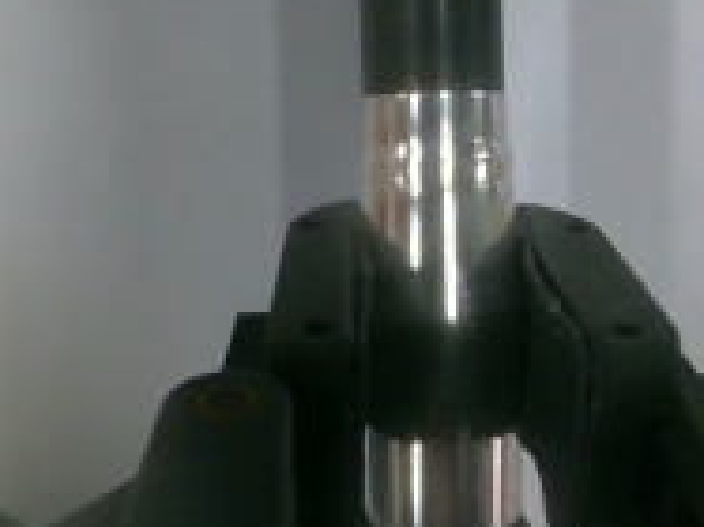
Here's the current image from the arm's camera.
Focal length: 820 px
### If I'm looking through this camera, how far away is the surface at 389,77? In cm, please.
About 8.5 cm from the camera.

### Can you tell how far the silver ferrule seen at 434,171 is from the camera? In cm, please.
I'd estimate 8.5 cm.

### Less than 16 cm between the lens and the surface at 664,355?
yes

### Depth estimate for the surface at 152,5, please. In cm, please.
16.0 cm, roughly.

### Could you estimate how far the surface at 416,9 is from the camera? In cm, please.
About 8.2 cm from the camera.

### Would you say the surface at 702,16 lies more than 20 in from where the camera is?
no

